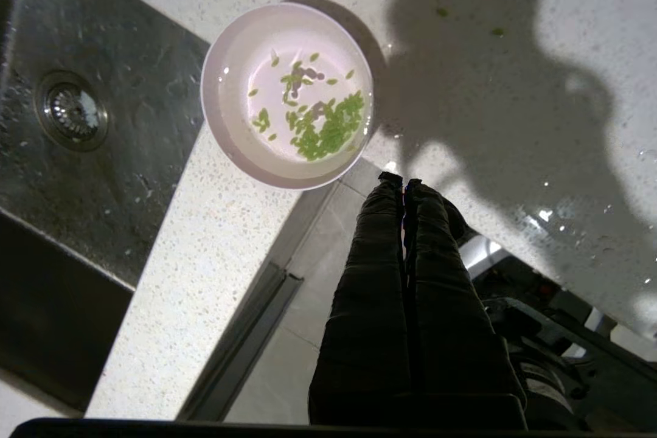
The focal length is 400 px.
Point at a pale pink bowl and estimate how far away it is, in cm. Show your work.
Pixel: (229, 128)
Endpoints: (201, 88), (373, 103)
Apparent size = sqrt((373 - 201)**2 + (103 - 88)**2) = 173 px
Actual size ~ 12.3 cm
Depth = focal length * actual size / apparent size = 400 * 12.3 / 173 = 28.4 cm
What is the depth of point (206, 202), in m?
0.35
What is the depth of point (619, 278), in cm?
30.4
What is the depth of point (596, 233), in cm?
29.2
